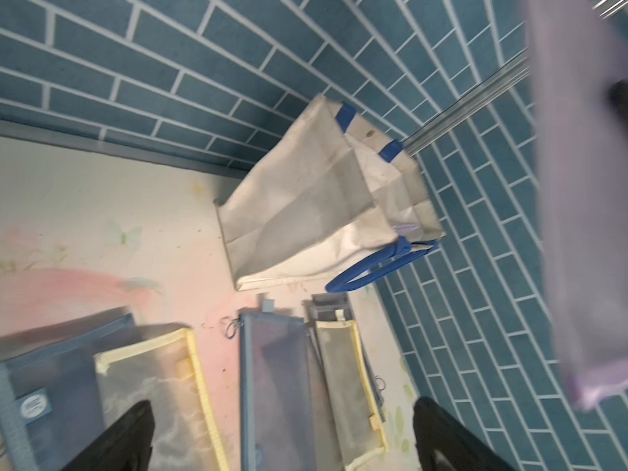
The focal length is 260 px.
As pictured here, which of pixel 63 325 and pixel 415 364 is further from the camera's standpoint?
pixel 415 364

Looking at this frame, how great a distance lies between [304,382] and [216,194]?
0.331 meters

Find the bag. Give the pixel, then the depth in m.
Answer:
(302, 212), 0.354 m

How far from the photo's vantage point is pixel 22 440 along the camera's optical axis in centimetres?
17.2

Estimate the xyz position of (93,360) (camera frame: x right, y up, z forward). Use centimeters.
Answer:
(-22.4, -11.8, 23.6)

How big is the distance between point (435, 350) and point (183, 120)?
776 mm

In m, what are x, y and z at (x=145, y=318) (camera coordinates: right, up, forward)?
(-0.203, -0.093, 0.291)

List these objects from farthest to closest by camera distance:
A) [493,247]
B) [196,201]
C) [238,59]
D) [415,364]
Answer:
[415,364] > [493,247] > [196,201] > [238,59]

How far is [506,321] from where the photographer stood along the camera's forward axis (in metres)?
0.645

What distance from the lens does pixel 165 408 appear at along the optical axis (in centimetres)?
26.6

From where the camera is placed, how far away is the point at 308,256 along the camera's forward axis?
370 mm

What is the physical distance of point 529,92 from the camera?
2.021 ft

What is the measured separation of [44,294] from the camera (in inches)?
9.12

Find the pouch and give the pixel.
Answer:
(593, 205)

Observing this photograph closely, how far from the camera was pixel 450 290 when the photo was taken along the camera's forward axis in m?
0.714

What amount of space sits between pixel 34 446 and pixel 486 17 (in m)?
0.744

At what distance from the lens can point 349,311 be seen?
583 mm

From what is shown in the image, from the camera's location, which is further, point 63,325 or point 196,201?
point 196,201

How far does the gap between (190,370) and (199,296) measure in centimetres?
9.1
